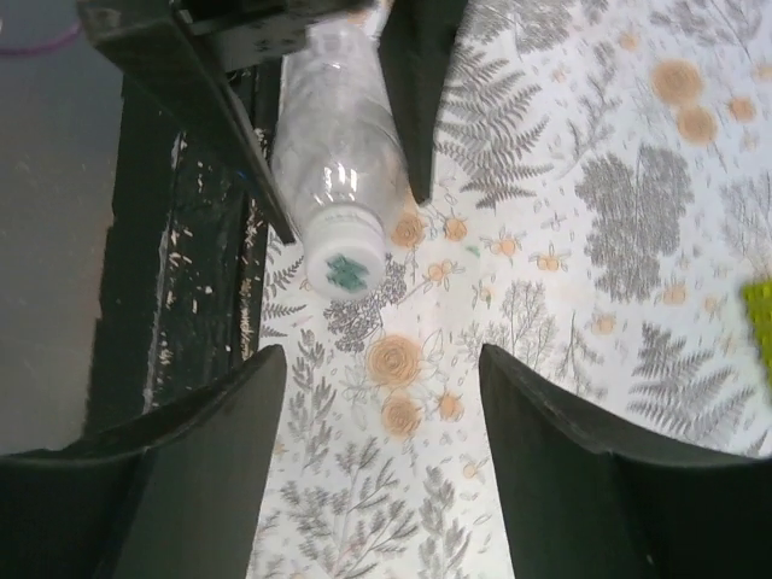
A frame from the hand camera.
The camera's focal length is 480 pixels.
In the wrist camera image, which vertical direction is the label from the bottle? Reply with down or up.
Down
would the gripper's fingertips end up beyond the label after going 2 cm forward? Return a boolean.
False
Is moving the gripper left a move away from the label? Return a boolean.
False
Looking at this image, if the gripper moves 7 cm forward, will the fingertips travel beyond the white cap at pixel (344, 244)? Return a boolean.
True
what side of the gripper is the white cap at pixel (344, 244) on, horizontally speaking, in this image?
Left
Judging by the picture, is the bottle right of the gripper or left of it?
Left
